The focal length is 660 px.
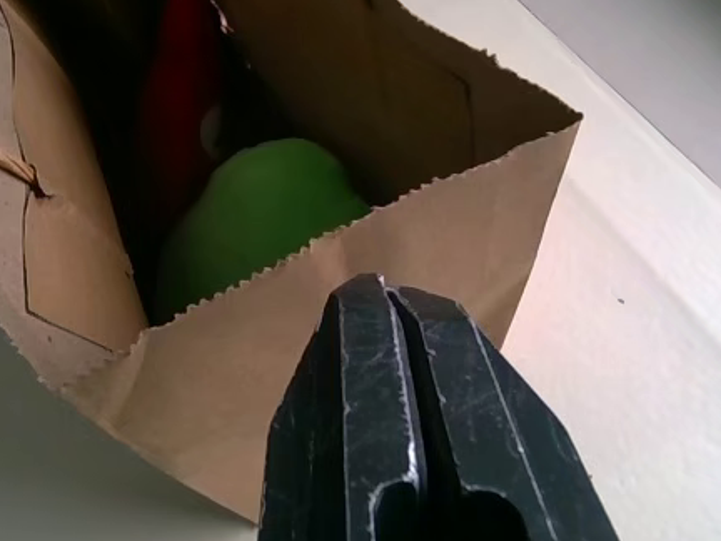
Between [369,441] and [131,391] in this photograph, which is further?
[131,391]

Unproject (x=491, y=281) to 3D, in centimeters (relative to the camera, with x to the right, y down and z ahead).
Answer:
(2.9, 0.2, 14.8)

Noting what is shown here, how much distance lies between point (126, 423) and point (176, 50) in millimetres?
143

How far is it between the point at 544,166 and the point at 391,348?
0.191 ft

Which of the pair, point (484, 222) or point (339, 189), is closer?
point (484, 222)

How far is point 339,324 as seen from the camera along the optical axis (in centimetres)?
7.5

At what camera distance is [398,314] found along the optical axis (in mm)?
80

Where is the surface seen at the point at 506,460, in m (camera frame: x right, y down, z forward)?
(0.013, 0.017, 0.061)

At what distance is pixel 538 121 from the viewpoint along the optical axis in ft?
0.384

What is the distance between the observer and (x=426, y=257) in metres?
0.119

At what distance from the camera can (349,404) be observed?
64mm

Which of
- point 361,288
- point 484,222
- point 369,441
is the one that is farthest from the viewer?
point 484,222

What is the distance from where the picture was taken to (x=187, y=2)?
205 mm

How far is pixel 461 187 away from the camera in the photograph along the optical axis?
0.106m

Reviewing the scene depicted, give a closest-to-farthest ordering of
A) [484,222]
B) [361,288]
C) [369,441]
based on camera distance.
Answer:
[369,441] < [361,288] < [484,222]

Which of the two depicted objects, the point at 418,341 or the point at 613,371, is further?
the point at 613,371

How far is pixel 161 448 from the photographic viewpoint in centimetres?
11.6

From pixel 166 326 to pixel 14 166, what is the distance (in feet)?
0.128

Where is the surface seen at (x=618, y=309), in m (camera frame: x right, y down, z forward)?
(0.094, 0.014, 0.245)

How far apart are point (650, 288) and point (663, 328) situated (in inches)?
0.64

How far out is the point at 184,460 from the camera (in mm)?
123
